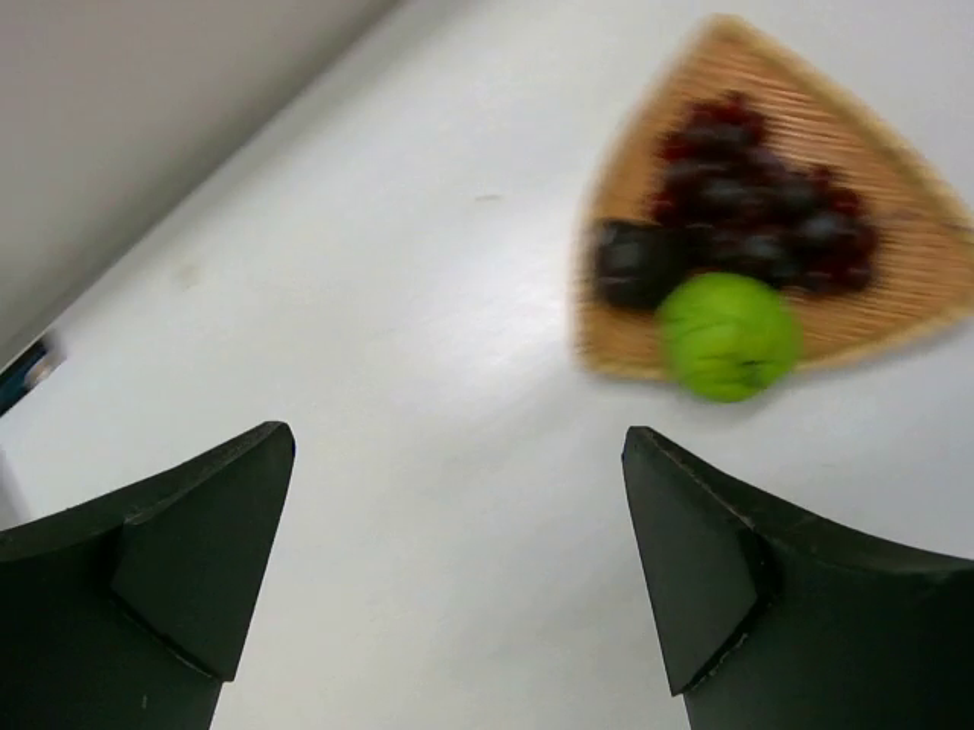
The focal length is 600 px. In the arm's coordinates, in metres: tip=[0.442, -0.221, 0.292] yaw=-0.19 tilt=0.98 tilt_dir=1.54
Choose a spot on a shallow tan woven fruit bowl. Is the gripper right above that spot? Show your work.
Shallow tan woven fruit bowl: pixel (921, 292)
Going straight down, the gripper lands at: (561, 424)
Error right in the picture ≈ 0.207 m
Error up in the picture ≈ 0.074 m
Picture right, in the arm's axes = (cos(yaw), sin(yaw)) = (cos(-0.19), sin(-0.19)) = (0.982, -0.189)
Picture up, in the arm's axes = (-sin(yaw), cos(yaw)) = (0.189, 0.982)
Move = error right * picture right + error up * picture up = 0.207 * (0.982, -0.189) + 0.074 * (0.189, 0.982) = (0.217, 0.034) m
New position = tip + move = (0.442, -0.221) + (0.217, 0.034) = (0.659, -0.187) m
Length of the move = sqrt(0.217^2 + 0.034^2) = 0.220 m
Lined up (within 0.02 m)? 0.220 >= 0.02, so no
